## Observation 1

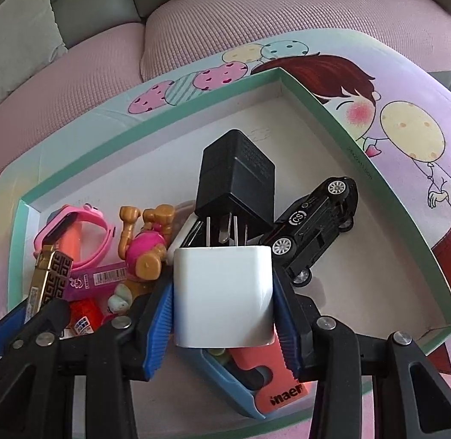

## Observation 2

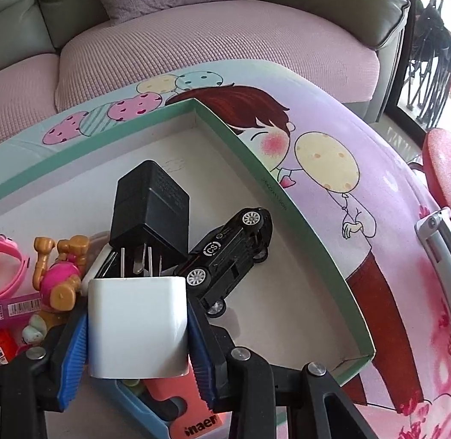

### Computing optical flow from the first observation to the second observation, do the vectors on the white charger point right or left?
left

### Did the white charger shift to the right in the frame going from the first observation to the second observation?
no

